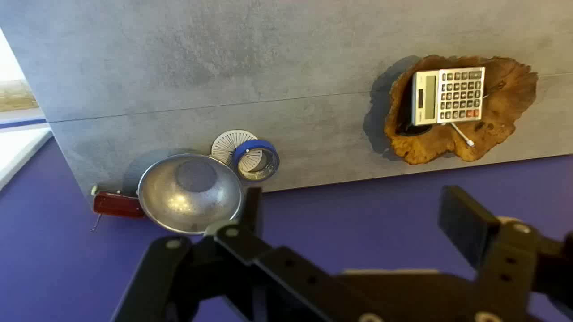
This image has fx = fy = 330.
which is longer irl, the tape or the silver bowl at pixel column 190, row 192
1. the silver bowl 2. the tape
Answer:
1.
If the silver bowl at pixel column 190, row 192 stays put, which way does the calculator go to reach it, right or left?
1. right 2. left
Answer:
2.
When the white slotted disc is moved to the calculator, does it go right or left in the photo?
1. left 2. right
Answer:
2.
